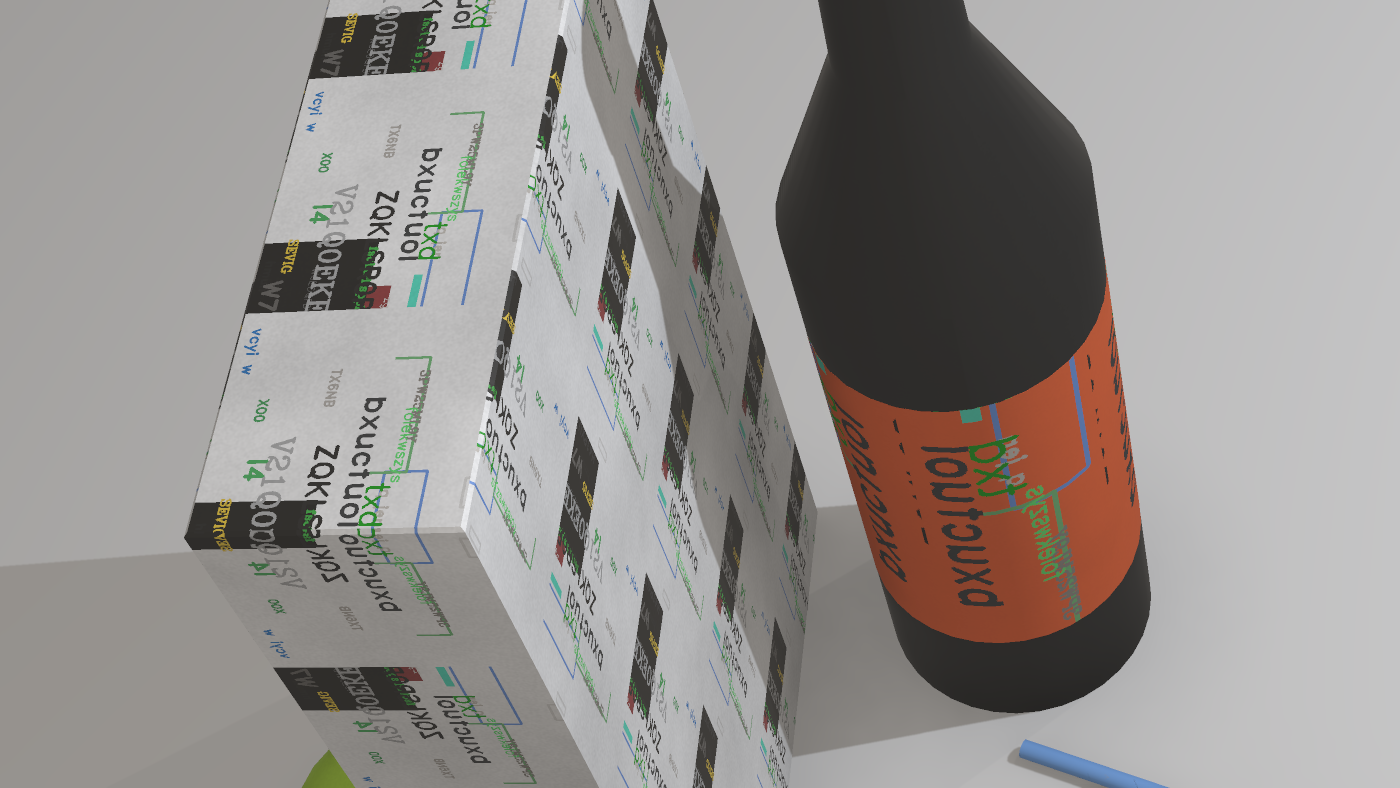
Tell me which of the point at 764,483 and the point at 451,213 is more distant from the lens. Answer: The point at 764,483
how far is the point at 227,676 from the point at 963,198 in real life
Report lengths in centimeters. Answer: 33.4 cm
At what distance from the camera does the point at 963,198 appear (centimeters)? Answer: 57.5 cm
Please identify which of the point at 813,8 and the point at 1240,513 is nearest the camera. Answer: The point at 1240,513
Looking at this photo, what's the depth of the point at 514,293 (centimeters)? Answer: 50.2 cm
